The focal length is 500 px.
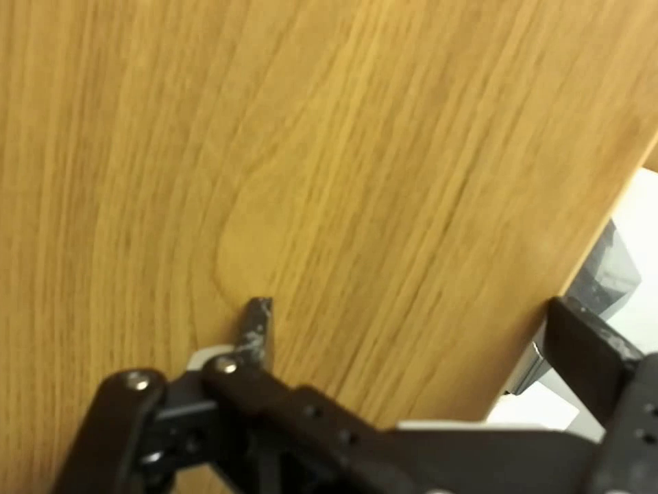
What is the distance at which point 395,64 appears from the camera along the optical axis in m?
0.131

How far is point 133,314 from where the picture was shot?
6.08 inches

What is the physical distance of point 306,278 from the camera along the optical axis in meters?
0.152

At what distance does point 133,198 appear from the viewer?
14.0 cm

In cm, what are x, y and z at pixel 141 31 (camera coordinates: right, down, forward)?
(-4.6, -5.3, 12.3)

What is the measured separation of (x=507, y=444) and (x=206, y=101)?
0.345 feet

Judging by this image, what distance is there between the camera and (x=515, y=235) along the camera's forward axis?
0.151 meters

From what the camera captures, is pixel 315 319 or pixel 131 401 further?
pixel 315 319

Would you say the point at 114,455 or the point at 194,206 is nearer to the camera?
the point at 114,455

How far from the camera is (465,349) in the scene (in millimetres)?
166

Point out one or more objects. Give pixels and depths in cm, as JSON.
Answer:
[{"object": "flat wooden door panel", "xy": [279, 171], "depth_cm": 13.9}]

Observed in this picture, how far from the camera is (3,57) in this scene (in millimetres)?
123

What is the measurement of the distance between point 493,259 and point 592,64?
59 millimetres

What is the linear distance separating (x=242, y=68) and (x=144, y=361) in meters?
0.097

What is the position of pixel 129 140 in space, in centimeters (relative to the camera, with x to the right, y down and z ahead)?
(-5.4, -2.8, 13.3)

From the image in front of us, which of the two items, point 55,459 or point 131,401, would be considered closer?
point 131,401

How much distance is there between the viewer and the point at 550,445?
0.302ft

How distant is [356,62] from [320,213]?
1.64 inches
